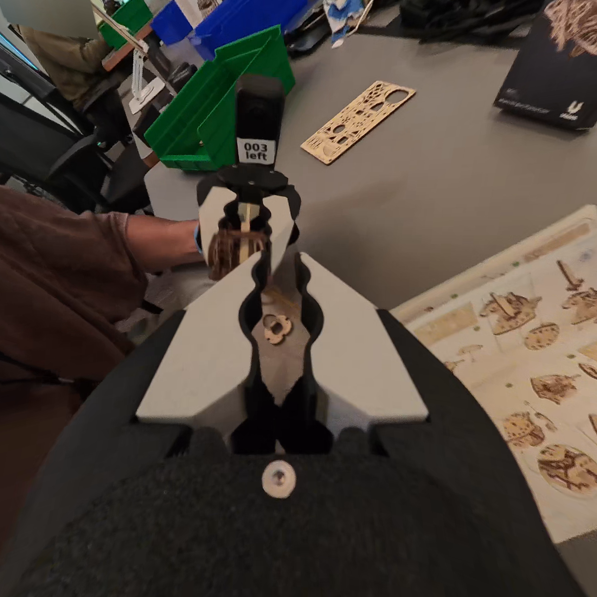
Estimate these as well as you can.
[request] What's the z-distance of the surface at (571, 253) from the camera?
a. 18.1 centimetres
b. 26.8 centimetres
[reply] a. 18.1 centimetres
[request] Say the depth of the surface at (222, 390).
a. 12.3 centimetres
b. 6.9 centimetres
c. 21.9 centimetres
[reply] b. 6.9 centimetres
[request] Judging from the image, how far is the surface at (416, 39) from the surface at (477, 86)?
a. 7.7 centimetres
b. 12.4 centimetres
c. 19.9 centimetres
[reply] c. 19.9 centimetres
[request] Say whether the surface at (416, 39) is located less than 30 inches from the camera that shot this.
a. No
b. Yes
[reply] b. Yes
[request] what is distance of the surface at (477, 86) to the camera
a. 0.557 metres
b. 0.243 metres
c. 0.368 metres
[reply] c. 0.368 metres
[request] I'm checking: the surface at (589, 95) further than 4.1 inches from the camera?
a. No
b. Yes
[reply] b. Yes
